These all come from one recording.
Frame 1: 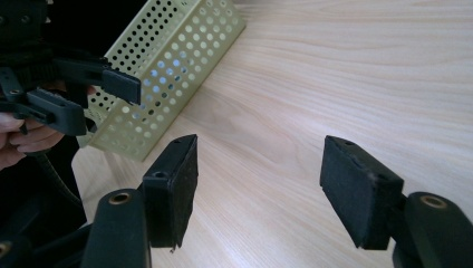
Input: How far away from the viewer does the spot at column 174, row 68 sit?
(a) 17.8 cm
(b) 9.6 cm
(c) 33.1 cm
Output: c
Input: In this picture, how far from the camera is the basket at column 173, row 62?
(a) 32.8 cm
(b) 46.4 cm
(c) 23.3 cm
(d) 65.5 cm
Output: a
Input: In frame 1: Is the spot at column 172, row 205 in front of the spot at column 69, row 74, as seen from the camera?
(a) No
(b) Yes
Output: b
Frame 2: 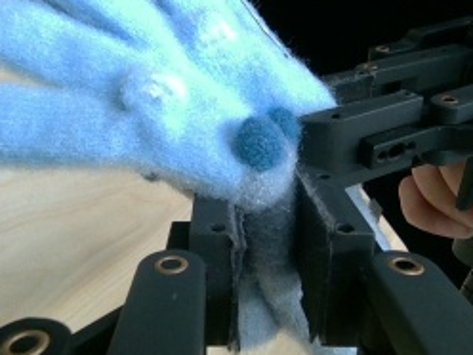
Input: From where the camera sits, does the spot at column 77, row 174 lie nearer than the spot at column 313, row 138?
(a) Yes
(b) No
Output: b
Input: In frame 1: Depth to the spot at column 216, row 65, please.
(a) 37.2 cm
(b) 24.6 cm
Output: a
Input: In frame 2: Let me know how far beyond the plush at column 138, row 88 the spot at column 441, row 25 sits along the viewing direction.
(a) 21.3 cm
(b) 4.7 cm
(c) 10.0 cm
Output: c
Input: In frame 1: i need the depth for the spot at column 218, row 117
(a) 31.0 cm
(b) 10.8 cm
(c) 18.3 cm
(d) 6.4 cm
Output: a
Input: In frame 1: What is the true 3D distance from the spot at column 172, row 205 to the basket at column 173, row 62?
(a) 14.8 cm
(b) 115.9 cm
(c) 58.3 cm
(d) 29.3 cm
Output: d
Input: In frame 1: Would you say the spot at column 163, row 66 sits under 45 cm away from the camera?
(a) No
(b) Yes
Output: b
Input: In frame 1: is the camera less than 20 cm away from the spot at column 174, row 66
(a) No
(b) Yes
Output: a
